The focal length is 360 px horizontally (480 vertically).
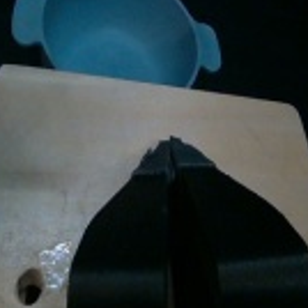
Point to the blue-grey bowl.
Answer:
(116, 28)

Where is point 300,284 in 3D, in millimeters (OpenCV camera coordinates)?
(29, 19, 73)

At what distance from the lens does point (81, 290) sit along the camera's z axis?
0.073 m

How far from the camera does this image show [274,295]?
0.073m

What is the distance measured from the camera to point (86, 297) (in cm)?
7.3

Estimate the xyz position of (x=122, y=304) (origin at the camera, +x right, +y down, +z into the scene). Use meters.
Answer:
(-0.006, 0.022, 0.073)

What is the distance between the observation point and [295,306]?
73mm

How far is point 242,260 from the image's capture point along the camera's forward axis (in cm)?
7.5

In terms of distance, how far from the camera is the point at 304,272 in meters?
0.074

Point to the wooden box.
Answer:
(76,159)

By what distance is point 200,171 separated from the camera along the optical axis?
0.111 m

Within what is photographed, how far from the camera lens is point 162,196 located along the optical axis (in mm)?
99

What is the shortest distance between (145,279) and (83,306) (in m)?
0.013
